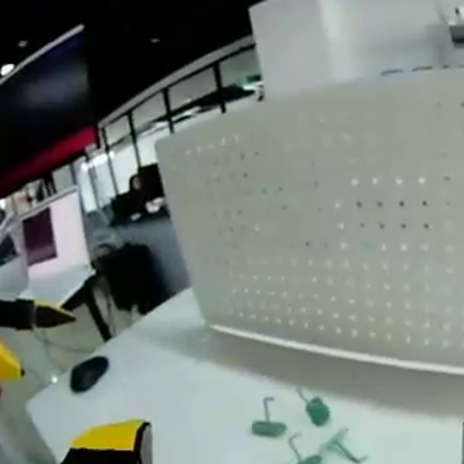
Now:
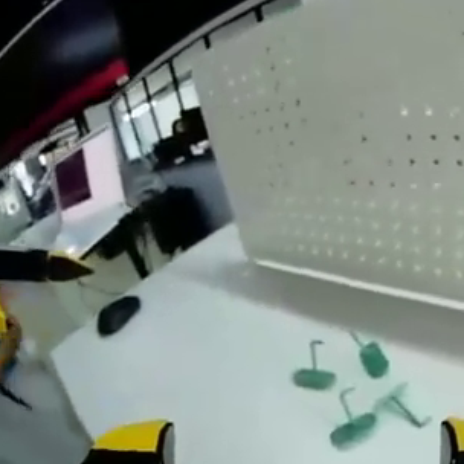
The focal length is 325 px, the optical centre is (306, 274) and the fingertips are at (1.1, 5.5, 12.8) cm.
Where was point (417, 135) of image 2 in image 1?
[365, 202]
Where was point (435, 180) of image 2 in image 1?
[382, 242]
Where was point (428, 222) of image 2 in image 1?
[376, 278]
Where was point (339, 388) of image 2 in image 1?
[288, 435]
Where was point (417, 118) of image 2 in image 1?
[365, 187]
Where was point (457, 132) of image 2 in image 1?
[401, 198]
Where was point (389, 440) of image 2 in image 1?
out of view
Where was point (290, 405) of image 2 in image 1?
[248, 451]
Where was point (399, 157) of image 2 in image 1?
[348, 223]
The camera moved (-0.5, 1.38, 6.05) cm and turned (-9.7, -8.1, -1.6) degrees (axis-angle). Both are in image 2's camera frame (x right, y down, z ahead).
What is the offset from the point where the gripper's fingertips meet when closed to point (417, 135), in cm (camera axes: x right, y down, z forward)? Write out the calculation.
In image 1: (365, 202)
Lens distortion: too large to triangulate
Estimated depth ≈ 28.4 cm
Right of the camera ≈ 10.9 cm
Down from the camera ≈ -13.6 cm
From the fingertips = (right, down, depth) − fingertips = (10.9, -13.6, 28.4) − (1.1, 5.5, 12.8) = (9.8, -19.1, 15.6) cm
Between the fingers? no
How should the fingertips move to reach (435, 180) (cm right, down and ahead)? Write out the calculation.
In image 1: (382, 242)
Lens distortion: too large to triangulate
Estimated depth ≈ 29.9 cm
Right of the camera ≈ 13.0 cm
Down from the camera ≈ -9.4 cm
From the fingertips = (right, down, depth) − fingertips = (13.0, -9.4, 29.9) − (1.1, 5.5, 12.8) = (11.9, -14.9, 17.1) cm
Between the fingers? no
